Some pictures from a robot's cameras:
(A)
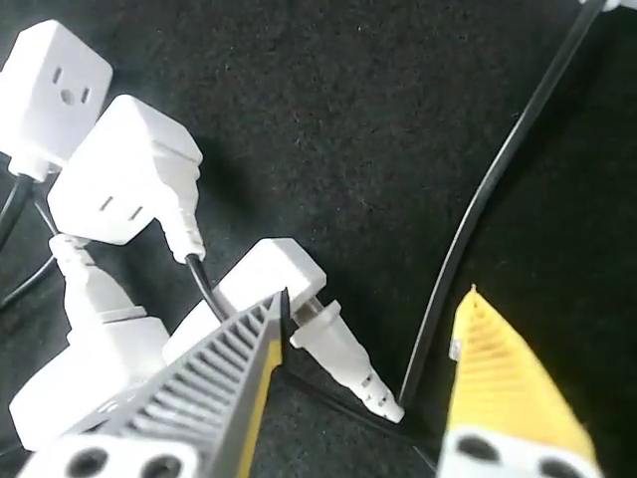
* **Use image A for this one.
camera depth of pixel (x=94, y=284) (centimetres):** 14.8
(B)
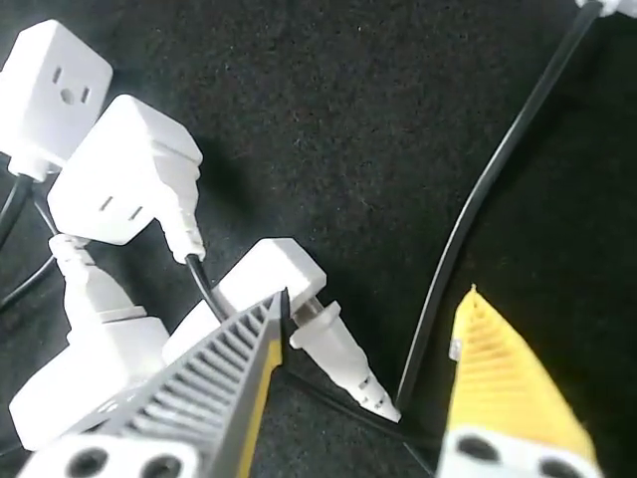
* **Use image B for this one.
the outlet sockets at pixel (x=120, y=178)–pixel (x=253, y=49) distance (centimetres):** 6.9
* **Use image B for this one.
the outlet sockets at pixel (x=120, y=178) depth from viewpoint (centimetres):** 14.7
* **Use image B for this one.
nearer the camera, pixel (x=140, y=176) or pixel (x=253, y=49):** pixel (x=140, y=176)
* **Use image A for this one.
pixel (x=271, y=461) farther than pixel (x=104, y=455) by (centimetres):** 7.7
